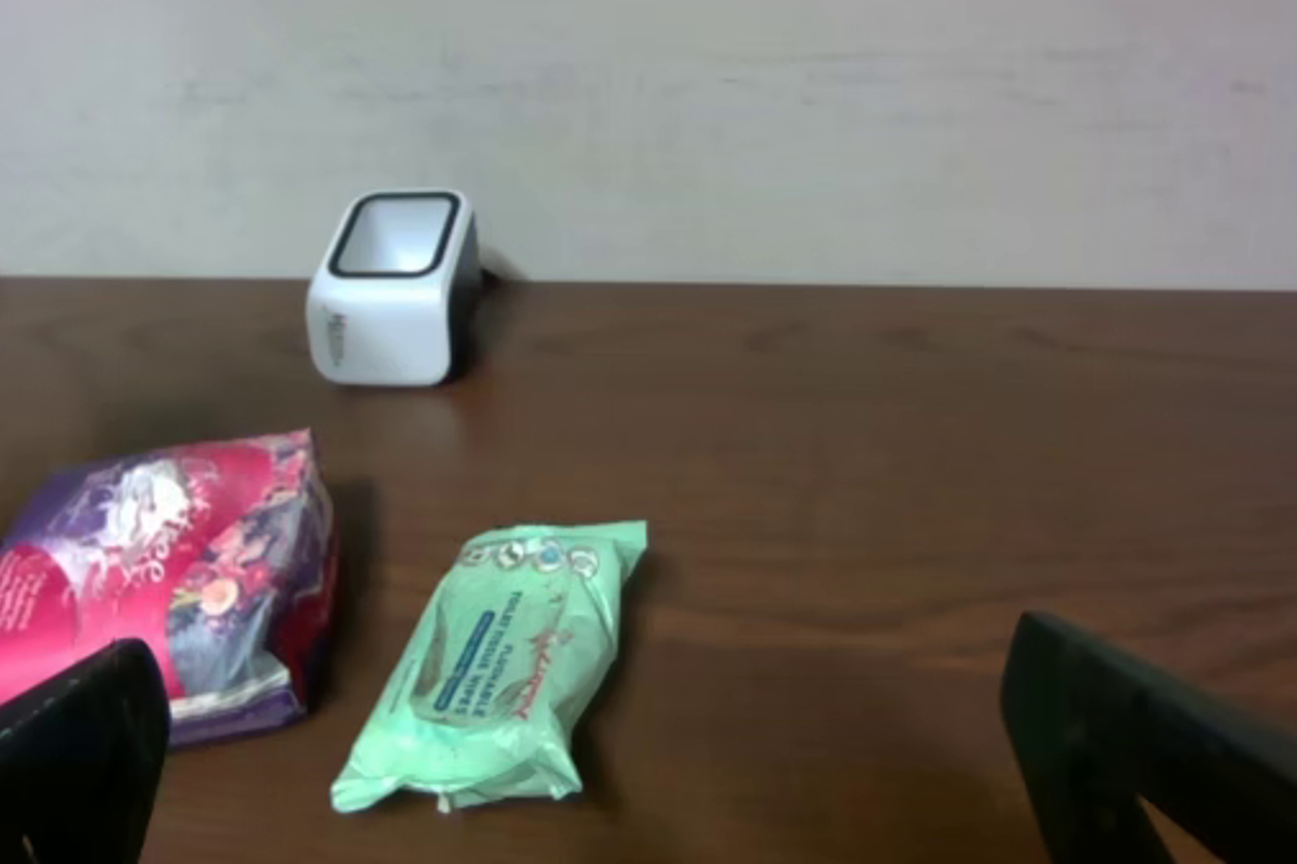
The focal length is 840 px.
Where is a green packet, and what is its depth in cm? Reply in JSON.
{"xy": [508, 655], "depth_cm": 28.0}
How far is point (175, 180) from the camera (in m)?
0.640
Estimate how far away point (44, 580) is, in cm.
28.2
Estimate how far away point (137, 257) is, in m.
0.686
